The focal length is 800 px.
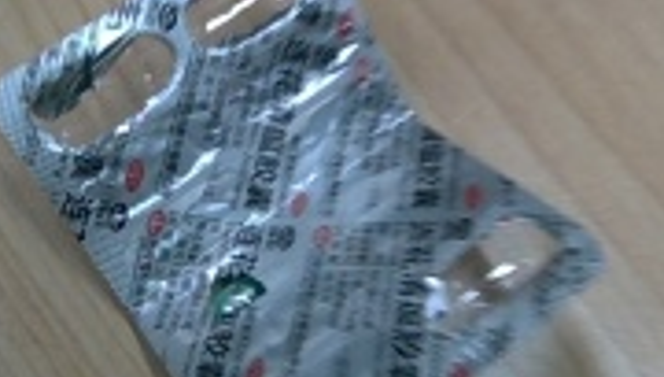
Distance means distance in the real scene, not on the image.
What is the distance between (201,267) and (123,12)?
0.04m

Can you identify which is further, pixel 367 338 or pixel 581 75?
pixel 581 75

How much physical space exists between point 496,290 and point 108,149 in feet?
0.19

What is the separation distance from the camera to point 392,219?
0.12 metres

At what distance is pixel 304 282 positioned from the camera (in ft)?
0.40

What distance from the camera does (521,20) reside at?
0.15m

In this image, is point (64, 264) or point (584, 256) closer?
point (584, 256)

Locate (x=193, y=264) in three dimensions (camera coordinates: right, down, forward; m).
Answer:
(-0.022, 0.012, 0.127)

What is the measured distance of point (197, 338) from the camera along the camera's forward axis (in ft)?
0.39

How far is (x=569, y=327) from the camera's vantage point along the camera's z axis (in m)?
0.13

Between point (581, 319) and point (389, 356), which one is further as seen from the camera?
point (581, 319)

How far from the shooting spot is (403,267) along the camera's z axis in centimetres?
11.7

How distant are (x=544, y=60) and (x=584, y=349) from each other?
0.172 ft

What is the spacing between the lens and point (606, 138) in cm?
14.5

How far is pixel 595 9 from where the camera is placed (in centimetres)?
15.4

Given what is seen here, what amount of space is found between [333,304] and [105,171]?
3.9 cm

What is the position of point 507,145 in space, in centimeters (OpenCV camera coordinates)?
(3.1, -0.8, 14.3)

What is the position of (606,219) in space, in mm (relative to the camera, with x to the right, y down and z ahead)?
(47, 5, 140)

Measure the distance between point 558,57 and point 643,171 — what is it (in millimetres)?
26

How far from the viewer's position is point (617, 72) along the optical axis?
0.15 meters
